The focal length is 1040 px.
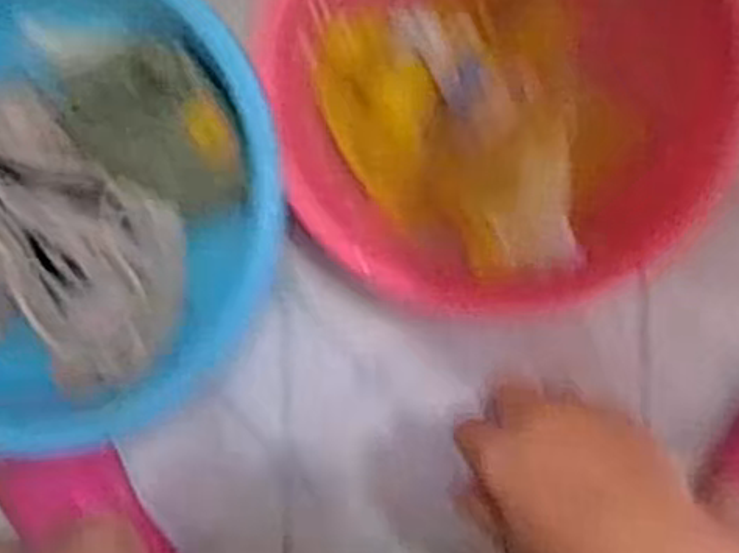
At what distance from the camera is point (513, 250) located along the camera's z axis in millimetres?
807

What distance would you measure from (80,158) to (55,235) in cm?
6.5

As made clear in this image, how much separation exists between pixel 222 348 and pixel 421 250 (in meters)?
0.185

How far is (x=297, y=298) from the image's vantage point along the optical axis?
0.853m

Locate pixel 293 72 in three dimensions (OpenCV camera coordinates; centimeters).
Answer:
(-5.4, -14.8, 77.7)

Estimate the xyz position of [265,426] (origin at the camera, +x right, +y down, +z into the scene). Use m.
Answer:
(-0.085, 0.125, 0.869)

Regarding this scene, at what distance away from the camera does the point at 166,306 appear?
2.778ft

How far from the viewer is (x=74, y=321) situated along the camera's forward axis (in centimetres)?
85.4

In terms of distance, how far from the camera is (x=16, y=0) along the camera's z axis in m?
0.822

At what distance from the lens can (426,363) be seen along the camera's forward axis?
85.5 cm

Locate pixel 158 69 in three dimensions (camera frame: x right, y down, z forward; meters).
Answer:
(-0.160, -0.158, 0.824)

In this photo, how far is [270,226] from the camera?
2.513 feet

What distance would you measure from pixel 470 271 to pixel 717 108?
0.731 ft

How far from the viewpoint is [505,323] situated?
0.825m

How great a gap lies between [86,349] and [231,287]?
12.7 cm

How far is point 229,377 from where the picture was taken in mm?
863

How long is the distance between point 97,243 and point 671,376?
1.553 ft
